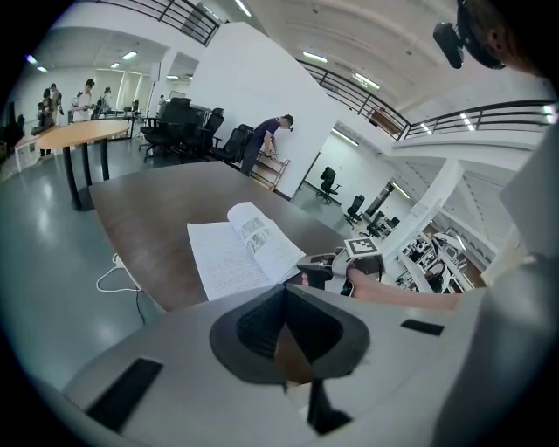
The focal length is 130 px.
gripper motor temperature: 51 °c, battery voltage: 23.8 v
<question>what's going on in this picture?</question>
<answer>a fisheye view from a gripper shows an open book on a brown table in a big white room, with a few people and some black office chairs in the background.</answer>
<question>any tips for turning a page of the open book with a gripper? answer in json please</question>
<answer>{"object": "open book", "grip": "pinch one page lightly near its outer edge", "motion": "lift slowly and sweep it across to the other side", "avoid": "pulling hard, since the paper could tear or crease"}</answer>
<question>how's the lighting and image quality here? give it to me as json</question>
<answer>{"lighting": "bright, indoor ceiling lights", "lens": "wide fisheye with dark corners", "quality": "a bit soft, but the main things are clear"}</answer>
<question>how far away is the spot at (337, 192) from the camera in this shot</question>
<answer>513 centimetres</answer>
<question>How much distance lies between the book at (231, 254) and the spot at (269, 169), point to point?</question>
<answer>255 centimetres</answer>
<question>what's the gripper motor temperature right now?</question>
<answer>51 °c</answer>
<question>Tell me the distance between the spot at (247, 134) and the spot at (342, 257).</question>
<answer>250 centimetres</answer>
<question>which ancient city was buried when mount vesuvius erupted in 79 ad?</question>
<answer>pompeii was buried by the eruption, along with nearby towns like herculaneum.</answer>
